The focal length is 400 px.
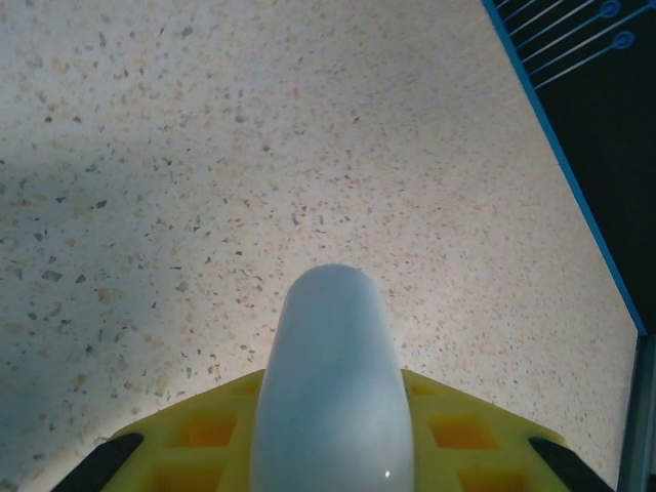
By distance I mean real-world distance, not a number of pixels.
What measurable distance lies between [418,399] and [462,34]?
0.40 metres

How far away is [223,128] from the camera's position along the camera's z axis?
0.574 ft

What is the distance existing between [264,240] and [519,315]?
0.722ft

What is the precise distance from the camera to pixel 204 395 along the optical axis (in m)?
0.08

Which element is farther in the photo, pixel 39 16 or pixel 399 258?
pixel 399 258

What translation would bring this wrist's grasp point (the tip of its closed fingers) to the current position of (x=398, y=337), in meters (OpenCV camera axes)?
(0.036, 0.014, 0.117)

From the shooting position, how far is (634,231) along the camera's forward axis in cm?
49.4

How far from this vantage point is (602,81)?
45.7 cm

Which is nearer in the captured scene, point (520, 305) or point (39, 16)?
point (39, 16)

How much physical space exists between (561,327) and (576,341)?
0.098 ft

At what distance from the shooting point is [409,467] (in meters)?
0.06

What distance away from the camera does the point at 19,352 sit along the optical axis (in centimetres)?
11.1

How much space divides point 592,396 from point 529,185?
7.78 inches

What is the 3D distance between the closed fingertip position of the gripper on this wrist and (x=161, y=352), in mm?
71

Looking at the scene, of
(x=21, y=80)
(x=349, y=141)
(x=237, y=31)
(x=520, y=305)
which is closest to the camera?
(x=21, y=80)

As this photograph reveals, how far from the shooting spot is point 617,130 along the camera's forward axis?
46.6 cm

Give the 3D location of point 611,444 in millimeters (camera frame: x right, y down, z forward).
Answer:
(246, 173, 343)

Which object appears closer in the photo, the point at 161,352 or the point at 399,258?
the point at 161,352

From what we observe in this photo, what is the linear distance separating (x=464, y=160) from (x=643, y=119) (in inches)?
11.63

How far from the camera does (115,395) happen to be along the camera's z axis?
12.3 cm

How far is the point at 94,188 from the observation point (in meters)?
0.14

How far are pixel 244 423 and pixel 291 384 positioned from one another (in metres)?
0.01

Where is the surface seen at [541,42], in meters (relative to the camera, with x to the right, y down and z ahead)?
(0.259, -0.246, 0.478)

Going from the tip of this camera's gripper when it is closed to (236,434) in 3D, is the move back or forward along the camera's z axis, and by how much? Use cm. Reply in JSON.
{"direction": "back", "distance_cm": 2.7}

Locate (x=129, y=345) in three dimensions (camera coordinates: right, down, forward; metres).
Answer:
(-0.065, 0.033, 0.129)

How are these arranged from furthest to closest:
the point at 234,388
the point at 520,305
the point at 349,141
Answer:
the point at 520,305
the point at 349,141
the point at 234,388

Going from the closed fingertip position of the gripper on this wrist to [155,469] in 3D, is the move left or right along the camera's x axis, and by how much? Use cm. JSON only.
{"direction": "left", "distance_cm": 2.6}
